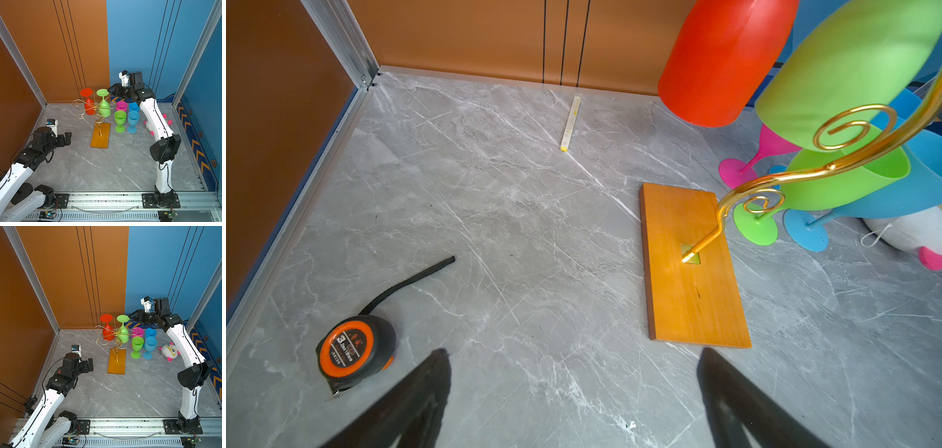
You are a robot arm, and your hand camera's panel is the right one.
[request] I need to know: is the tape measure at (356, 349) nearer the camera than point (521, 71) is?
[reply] yes
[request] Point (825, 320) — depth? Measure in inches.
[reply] about 14 inches
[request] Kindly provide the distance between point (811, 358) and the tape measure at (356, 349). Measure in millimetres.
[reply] about 522 millimetres
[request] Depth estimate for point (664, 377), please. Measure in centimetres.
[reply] about 29 centimetres
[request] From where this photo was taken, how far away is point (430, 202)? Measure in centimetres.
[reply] about 35 centimetres
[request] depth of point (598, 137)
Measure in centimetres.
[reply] about 46 centimetres
